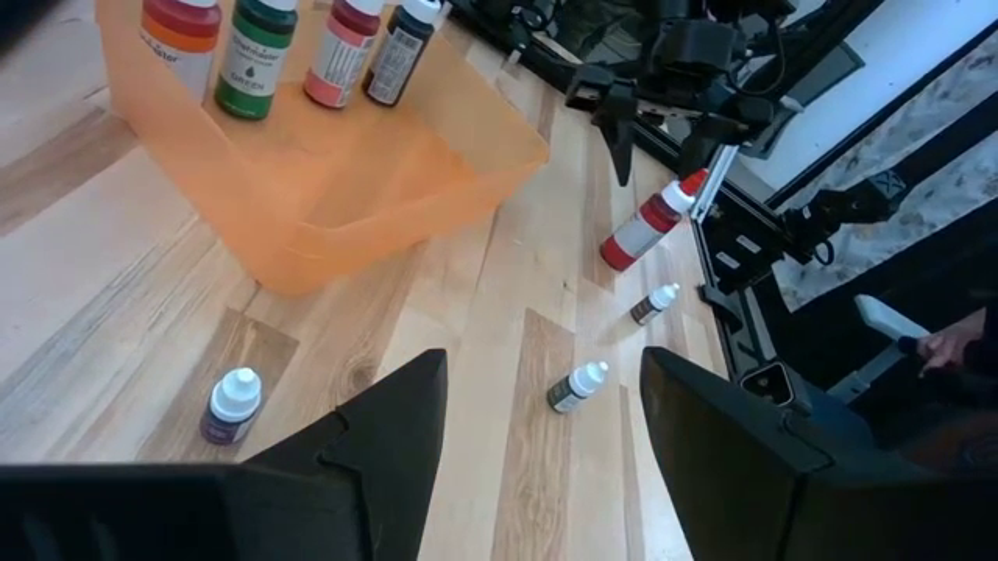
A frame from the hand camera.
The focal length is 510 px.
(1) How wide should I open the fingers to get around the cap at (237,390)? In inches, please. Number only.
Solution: 0.9
